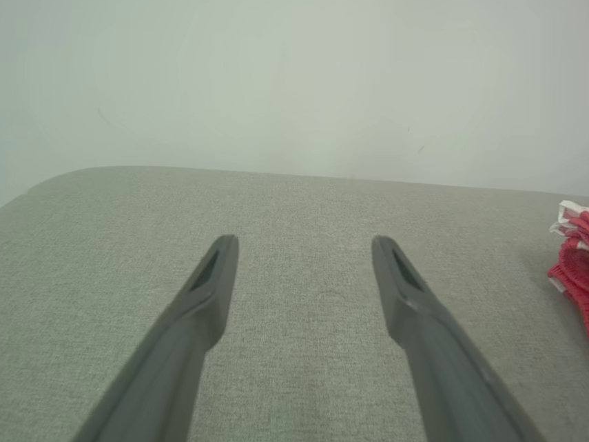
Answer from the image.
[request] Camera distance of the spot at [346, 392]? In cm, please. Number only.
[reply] 19.3
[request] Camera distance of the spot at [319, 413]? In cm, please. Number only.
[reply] 18.3
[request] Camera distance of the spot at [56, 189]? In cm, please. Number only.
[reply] 39.5
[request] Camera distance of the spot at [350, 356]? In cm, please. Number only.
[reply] 21.0
